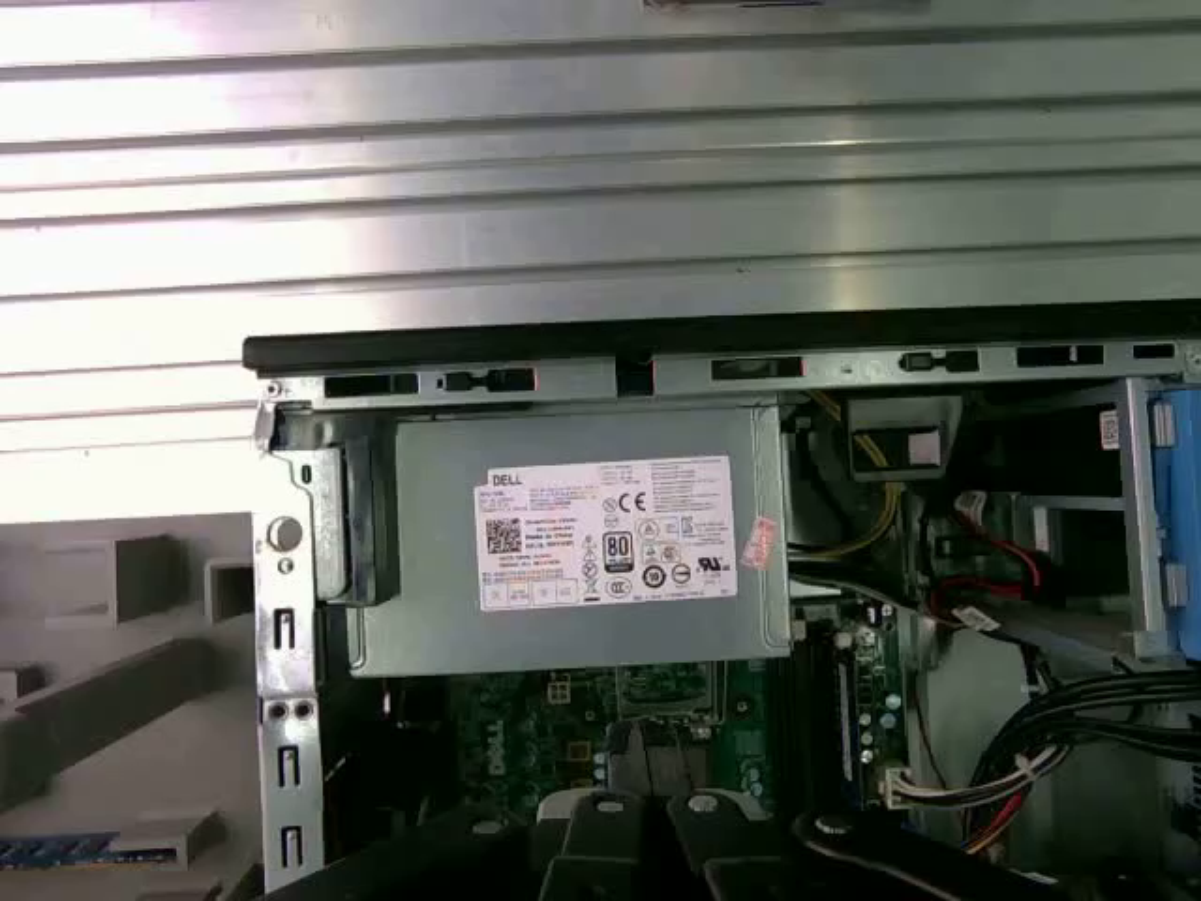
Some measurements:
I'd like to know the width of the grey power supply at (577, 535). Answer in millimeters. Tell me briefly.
From the image, the width of the grey power supply at (577, 535) is estimated at 77mm.
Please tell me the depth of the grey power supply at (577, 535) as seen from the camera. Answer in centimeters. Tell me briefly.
Relative to the camera, the grey power supply at (577, 535) sits at a depth of 22.2cm.
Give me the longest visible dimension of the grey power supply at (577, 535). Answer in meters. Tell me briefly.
The maximum extent of the grey power supply at (577, 535) is roughly 0.114m.
